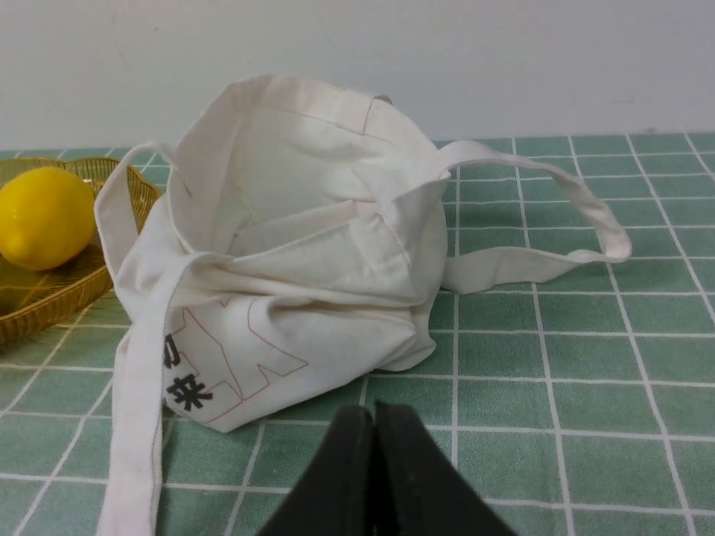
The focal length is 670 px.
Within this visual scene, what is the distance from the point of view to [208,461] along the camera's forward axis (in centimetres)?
30.7

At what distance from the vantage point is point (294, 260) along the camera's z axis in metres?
0.30

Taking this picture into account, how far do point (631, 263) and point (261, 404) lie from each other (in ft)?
0.83

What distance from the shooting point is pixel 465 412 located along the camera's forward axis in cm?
32.5

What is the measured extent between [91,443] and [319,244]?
0.15 metres

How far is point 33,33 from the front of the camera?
60.1 cm

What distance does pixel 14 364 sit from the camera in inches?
14.45

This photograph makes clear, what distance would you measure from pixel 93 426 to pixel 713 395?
0.992 feet

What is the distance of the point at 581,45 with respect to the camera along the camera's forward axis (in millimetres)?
560

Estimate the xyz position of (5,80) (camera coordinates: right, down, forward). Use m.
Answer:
(-0.331, -0.177, 0.630)

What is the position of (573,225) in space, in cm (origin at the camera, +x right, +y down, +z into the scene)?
(14.7, -2.9, 46.5)

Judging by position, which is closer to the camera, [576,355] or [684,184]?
[576,355]

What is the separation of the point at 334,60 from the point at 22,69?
0.29 metres

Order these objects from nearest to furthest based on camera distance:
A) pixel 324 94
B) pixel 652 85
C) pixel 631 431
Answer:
1. pixel 631 431
2. pixel 324 94
3. pixel 652 85

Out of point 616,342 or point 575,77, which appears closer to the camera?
point 616,342

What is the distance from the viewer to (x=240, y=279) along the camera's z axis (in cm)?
30.0

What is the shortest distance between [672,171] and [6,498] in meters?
0.49

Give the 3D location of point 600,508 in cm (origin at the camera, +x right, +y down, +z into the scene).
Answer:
(9.9, 9.8, 27.8)

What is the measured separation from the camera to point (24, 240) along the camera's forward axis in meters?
0.41

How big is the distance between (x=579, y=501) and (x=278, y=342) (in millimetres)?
141

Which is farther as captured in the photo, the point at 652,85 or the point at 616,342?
the point at 652,85

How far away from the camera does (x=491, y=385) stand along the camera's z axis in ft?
1.11

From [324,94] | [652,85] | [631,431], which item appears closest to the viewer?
[631,431]
